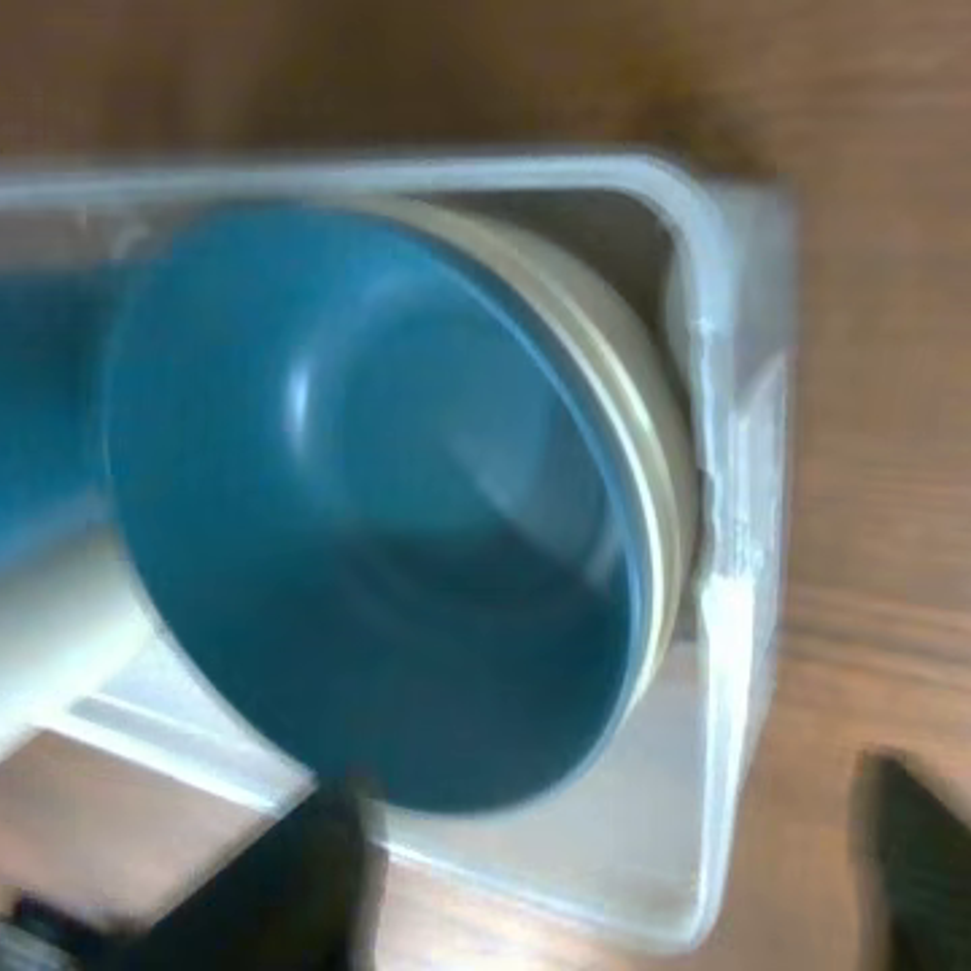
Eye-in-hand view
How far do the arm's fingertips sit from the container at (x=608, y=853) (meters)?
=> Looks like 0.156m.
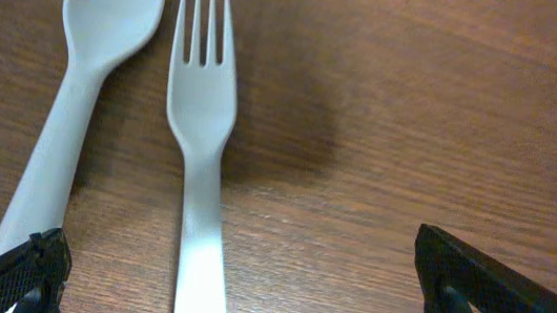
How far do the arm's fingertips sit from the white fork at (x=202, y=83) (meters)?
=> Looks like 0.060m.
